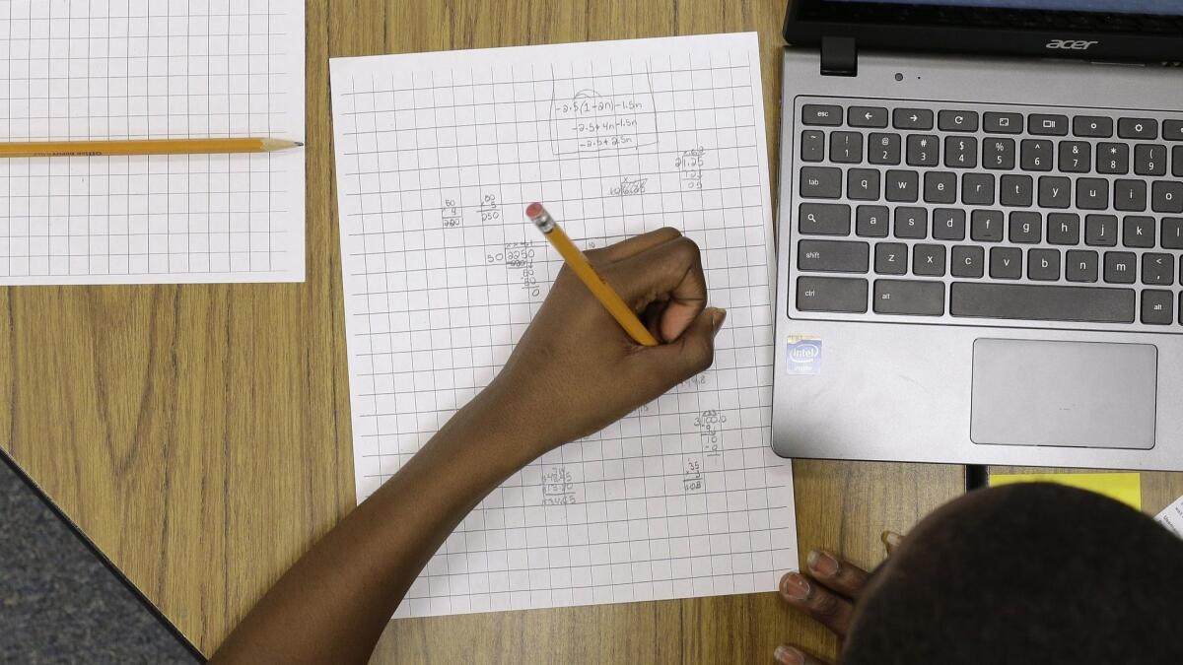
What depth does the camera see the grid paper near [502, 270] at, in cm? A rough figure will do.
around 55 centimetres

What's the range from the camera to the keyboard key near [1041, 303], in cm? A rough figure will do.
around 52 centimetres

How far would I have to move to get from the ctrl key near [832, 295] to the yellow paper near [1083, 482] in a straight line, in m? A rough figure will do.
around 0.16 metres

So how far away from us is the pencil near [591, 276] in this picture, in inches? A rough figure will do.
around 19 inches

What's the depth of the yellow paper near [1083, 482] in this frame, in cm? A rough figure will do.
around 53 centimetres

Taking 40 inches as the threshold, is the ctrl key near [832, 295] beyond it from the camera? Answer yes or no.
no

